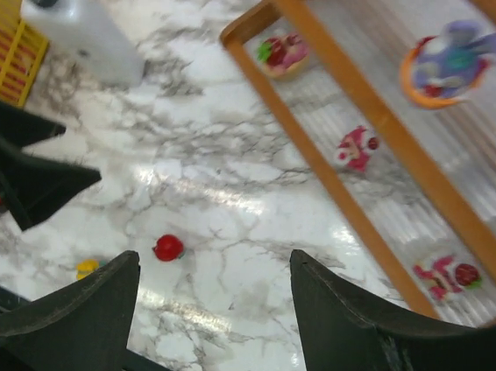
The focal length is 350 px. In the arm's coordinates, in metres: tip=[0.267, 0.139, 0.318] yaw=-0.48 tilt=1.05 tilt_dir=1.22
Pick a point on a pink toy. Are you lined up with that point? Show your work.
Pink toy: at (360, 143)
Going straight down, the gripper lands at: (277, 264)
Offset right in the image ≈ 0.101 m
Offset up in the image ≈ 0.127 m
Image right, in the arm's axes = (cos(yaw), sin(yaw)) = (cos(-0.48), sin(-0.48)) = (0.887, -0.462)
Image up, in the arm's axes = (-sin(yaw), cos(yaw)) = (0.462, 0.887)
Move = offset right × image right + offset up × image up = 0.101 × (0.887, -0.462) + 0.127 × (0.462, 0.887) = (0.148, 0.066) m
New position = tip + move = (0.267, 0.139) + (0.148, 0.066) = (0.415, 0.205) m
Length of the move = √(0.148² + 0.066²) = 0.162 m
Lined up (within 0.02 m)? 0.162 ≥ 0.02, so no
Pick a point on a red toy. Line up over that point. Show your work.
Red toy: at (169, 248)
Going straight down, the gripper lands at: (277, 264)
Offset right in the image ≈ -0.129 m
Offset up in the image ≈ 0.021 m
Image right, in the arm's axes = (cos(yaw), sin(yaw)) = (cos(-0.48), sin(-0.48)) = (0.887, -0.462)
Image up, in the arm's axes = (-sin(yaw), cos(yaw)) = (0.462, 0.887)
Move = offset right × image right + offset up × image up = -0.129 × (0.887, -0.462) + 0.021 × (0.462, 0.887) = (-0.105, 0.078) m
New position = tip + move = (0.267, 0.139) + (-0.105, 0.078) = (0.162, 0.217) m
Length of the move = √((-0.105)² + 0.078²) = 0.131 m
Lined up before the move (within 0.02 m)? 0.131 ≥ 0.02, so no
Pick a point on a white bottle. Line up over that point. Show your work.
White bottle: at (78, 25)
Going straight down, the gripper lands at: (277, 264)
Offset right in the image ≈ -0.200 m
Offset up in the image ≈ 0.268 m
Image right, in the arm's axes = (cos(yaw), sin(yaw)) = (cos(-0.48), sin(-0.48)) = (0.887, -0.462)
Image up, in the arm's axes = (-sin(yaw), cos(yaw)) = (0.462, 0.887)
Move = offset right × image right + offset up × image up = -0.200 × (0.887, -0.462) + 0.268 × (0.462, 0.887) = (-0.054, 0.330) m
New position = tip + move = (0.267, 0.139) + (-0.054, 0.330) = (0.213, 0.469) m
Length of the move = √((-0.054)² + 0.330²) = 0.334 m
Lined up before the move (within 0.02 m)? 0.334 ≥ 0.02, so no
